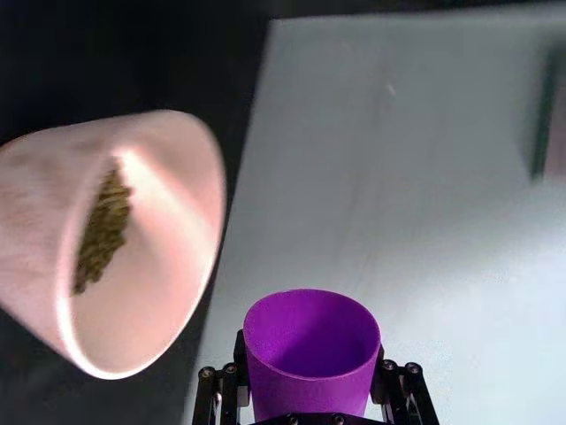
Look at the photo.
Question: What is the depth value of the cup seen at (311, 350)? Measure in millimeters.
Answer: 164 millimeters

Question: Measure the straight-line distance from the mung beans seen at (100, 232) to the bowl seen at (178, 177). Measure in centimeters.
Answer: 6.1 centimeters

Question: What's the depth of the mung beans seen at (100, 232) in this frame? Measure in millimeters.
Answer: 222 millimeters

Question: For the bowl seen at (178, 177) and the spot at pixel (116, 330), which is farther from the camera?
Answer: the bowl seen at (178, 177)

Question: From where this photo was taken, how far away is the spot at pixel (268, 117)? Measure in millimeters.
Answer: 785 millimeters

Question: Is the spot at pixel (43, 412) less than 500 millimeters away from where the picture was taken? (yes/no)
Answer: yes

